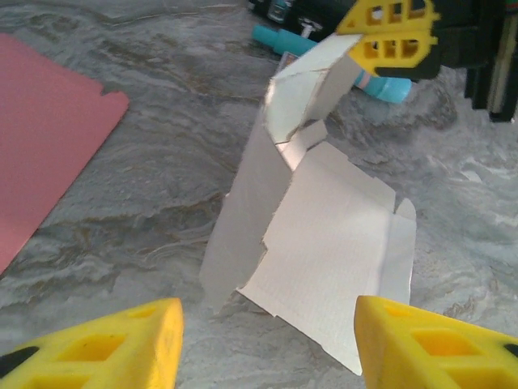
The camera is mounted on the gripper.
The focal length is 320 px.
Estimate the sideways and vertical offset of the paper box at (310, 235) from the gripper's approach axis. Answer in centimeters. Right: 4.5 cm; down: 10.9 cm
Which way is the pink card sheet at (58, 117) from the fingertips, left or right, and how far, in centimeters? Left: 19.8 cm
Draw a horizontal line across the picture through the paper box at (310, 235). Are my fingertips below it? Yes
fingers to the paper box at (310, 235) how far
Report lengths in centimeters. 24.3 cm
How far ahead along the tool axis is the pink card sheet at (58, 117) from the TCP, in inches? 9.1 in
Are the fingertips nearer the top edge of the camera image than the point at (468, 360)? Yes
